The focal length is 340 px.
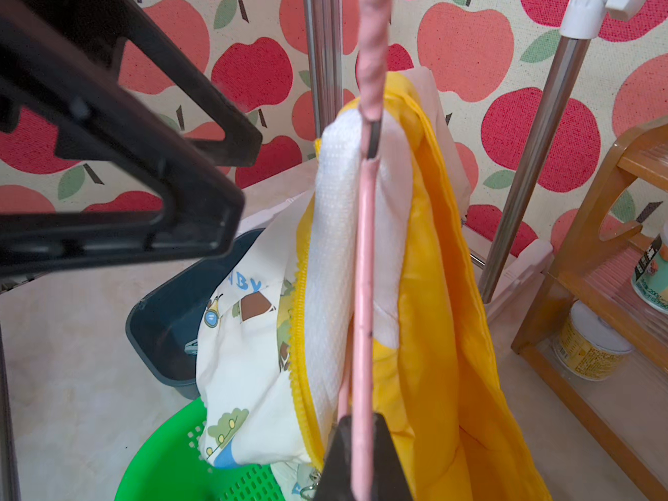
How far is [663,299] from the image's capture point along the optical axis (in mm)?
312

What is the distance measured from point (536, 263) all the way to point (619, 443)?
23.7 cm

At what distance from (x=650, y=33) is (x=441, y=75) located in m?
0.295

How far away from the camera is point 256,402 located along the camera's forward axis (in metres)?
0.229

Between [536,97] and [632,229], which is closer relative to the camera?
[632,229]

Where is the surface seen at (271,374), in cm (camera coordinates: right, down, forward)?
(-3.9, 7.5, 22.6)

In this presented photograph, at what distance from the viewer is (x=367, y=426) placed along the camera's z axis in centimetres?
7.5

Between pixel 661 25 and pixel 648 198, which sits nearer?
pixel 661 25

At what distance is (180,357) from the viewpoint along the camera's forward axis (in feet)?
1.613

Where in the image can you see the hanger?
[366, 264]

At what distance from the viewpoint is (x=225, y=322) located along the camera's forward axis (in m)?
0.260

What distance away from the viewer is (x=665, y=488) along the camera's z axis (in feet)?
1.116

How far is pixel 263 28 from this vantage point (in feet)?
2.153

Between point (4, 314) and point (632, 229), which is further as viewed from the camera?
point (4, 314)

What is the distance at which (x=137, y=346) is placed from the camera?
16.97 inches

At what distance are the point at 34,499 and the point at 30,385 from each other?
144 mm

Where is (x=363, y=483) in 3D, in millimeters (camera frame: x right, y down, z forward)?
(6, 44, 70)

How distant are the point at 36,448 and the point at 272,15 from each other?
0.712 meters
